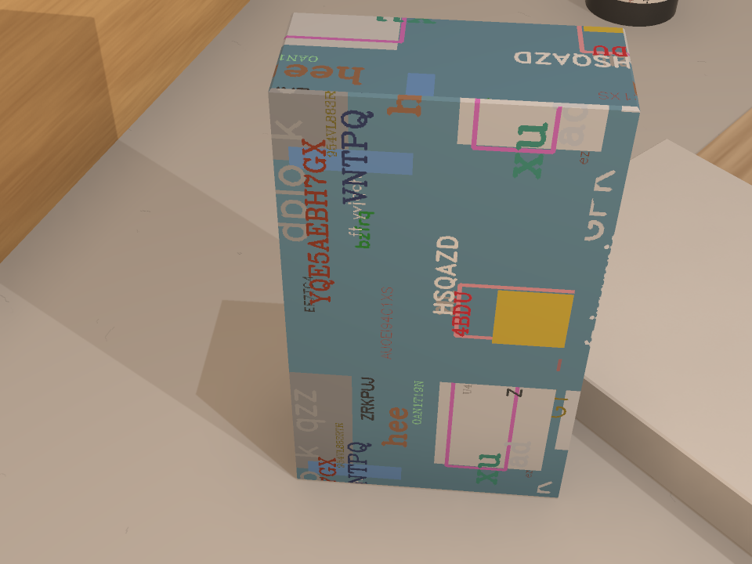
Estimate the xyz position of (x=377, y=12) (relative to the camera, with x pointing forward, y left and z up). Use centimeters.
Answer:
(62.2, -0.1, 16.3)

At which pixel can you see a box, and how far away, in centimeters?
[444, 241], 28.7 centimeters

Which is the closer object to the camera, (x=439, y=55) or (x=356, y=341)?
(x=439, y=55)

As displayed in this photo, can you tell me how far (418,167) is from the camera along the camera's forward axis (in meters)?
0.270

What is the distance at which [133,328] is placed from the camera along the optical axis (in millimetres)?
423

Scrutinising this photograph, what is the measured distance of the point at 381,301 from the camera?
0.305m

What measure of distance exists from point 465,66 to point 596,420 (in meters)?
0.166

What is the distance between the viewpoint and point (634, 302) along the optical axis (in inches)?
15.84

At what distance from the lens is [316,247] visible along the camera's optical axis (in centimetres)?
29.2

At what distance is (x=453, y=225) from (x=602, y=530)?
13.6 centimetres

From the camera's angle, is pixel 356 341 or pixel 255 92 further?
pixel 255 92

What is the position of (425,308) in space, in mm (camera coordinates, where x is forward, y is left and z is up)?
(305, -15, -8)

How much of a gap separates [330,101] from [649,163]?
0.826 ft

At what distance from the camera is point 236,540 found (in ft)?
1.146

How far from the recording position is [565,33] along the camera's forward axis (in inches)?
11.02

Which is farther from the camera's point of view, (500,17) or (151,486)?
(500,17)

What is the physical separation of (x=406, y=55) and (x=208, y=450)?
176 millimetres

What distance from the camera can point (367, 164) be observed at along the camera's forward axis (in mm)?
271
